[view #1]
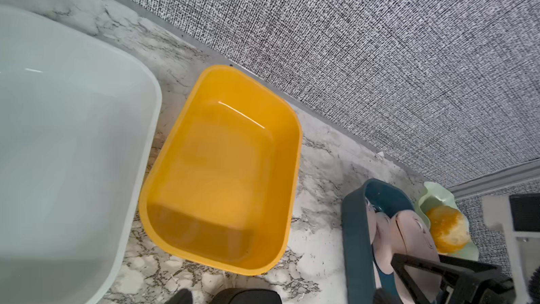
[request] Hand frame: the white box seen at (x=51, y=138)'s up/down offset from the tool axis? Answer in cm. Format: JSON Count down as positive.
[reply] {"down_cm": -1.0}
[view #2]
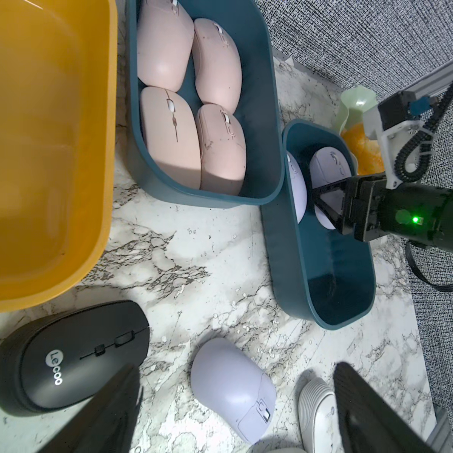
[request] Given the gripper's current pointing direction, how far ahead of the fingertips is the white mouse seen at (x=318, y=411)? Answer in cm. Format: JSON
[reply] {"answer_cm": 11.4}
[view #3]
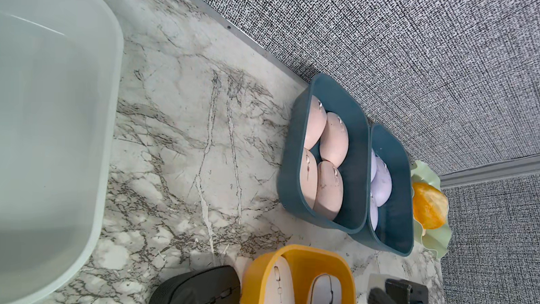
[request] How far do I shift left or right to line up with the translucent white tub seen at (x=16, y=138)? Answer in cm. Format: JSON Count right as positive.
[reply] {"right_cm": -22.5}
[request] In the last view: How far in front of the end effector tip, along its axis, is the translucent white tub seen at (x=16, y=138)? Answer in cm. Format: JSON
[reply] {"answer_cm": 12.3}
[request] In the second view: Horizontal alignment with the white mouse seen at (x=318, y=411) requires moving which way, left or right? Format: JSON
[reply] {"answer": "right"}
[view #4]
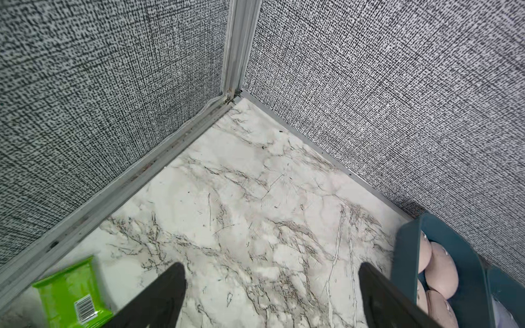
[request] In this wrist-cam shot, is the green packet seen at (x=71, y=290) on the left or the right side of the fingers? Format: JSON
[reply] {"answer": "left"}
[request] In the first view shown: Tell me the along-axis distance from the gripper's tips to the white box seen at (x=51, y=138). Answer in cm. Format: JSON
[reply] {"answer_cm": 15.8}
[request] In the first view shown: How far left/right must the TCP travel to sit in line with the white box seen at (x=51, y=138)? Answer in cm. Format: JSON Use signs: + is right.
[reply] {"right_cm": -23.2}
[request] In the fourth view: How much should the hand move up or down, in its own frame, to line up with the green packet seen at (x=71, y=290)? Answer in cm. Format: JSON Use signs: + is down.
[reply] {"down_cm": 12.4}
